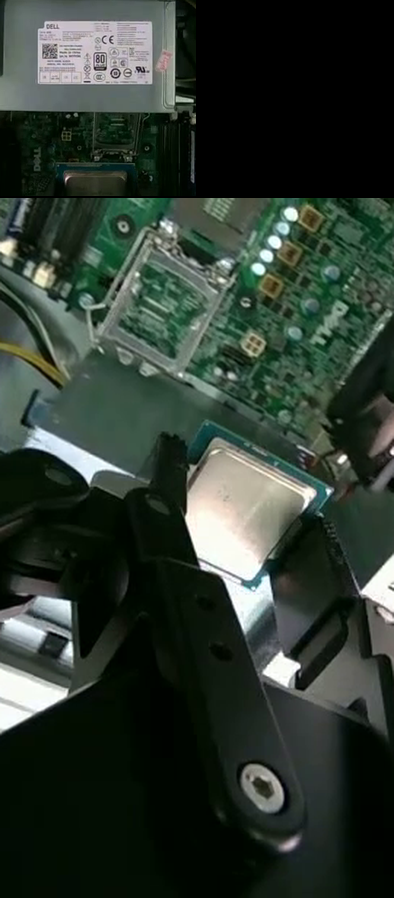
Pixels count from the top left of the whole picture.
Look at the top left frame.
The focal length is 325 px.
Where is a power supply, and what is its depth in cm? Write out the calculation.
Pixel: (77, 58)
Edges: (3, 52), (160, 55)
Apparent size = sqrt((160 - 3)^2 + (55 - 52)^2) = 157 px
Actual size ≈ 10.6 cm
Distance from the camera = focal length * actual size / apparent size = 325 * 10.6 / 157 = 21.9 cm
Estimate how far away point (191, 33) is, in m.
0.374
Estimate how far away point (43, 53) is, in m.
0.220
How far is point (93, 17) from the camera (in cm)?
22.0
